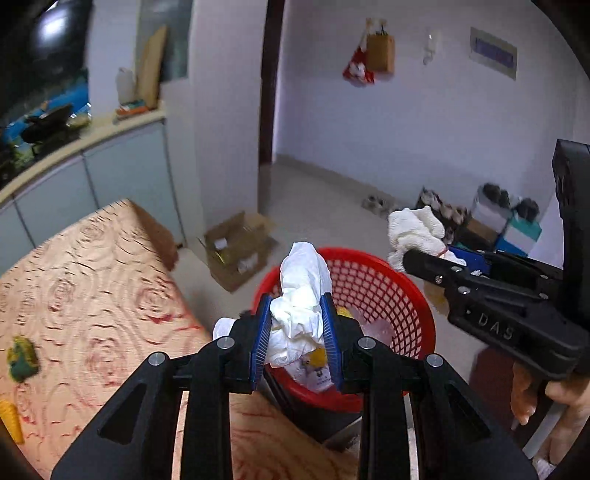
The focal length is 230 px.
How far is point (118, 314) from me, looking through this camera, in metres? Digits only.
0.185
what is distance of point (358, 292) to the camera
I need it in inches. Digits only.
12.9
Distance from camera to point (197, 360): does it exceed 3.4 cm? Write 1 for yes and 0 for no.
1
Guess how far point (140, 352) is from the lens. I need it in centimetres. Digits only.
16.1
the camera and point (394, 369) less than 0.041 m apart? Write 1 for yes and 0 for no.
0
